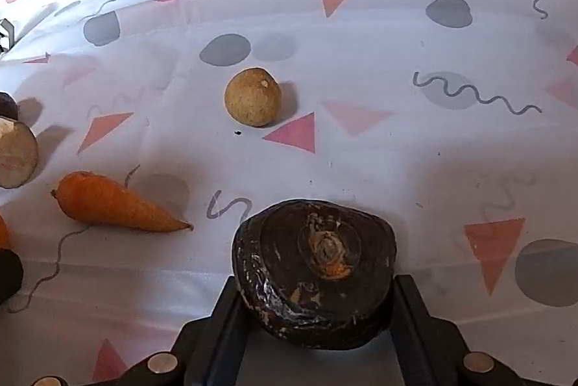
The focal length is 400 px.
Based on this photo, what's the distance between the small potato at 253,91 and the carrot at 91,197?
(A) 21 millimeters (B) 80 millimeters (C) 41 millimeters

(B)

Teleop here, how wide is the dark brown fruit at 314,267 so I can set the jaws?
(A) 127 millimeters (B) 213 millimeters (C) 76 millimeters (D) 45 millimeters

(D)

Looking at this photo, what's the depth of the small potato?
(A) 582 millimeters (B) 166 millimeters (C) 252 millimeters (D) 383 millimeters

(B)

